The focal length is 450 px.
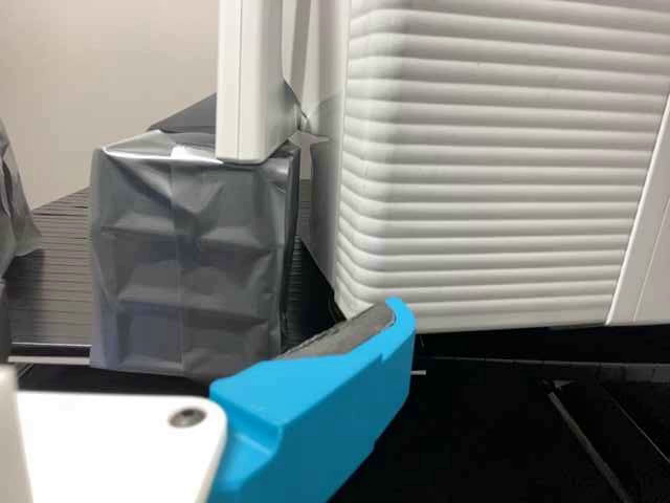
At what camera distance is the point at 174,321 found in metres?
0.220

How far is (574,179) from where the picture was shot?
190 mm

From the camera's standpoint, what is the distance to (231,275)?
211 mm

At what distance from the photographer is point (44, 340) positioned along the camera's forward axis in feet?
0.859

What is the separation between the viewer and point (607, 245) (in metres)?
0.205

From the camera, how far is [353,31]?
18.5 cm

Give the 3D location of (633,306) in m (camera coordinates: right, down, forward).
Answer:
(0.141, 0.025, 0.217)

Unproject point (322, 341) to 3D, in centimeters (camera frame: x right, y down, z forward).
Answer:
(-0.2, 1.8, 9.3)

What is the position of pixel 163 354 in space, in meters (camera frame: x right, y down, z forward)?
(-0.084, 0.051, 0.227)

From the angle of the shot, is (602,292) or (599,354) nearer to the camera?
(602,292)

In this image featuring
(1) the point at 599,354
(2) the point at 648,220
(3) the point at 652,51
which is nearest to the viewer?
(3) the point at 652,51

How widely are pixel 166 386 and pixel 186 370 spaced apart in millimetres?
24

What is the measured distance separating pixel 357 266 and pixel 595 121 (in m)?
0.111

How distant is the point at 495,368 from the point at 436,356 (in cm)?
3.5

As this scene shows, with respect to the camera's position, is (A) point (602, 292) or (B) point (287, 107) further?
(B) point (287, 107)

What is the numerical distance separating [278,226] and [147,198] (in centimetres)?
5.7

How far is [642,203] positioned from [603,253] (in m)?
0.026

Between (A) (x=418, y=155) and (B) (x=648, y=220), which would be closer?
(A) (x=418, y=155)

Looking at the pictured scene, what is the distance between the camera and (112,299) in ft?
0.710

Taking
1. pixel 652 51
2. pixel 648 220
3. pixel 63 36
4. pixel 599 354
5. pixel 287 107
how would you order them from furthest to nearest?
pixel 63 36, pixel 599 354, pixel 287 107, pixel 648 220, pixel 652 51

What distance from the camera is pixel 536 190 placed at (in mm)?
189

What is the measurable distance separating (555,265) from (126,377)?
0.740 feet

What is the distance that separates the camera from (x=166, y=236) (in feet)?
0.670
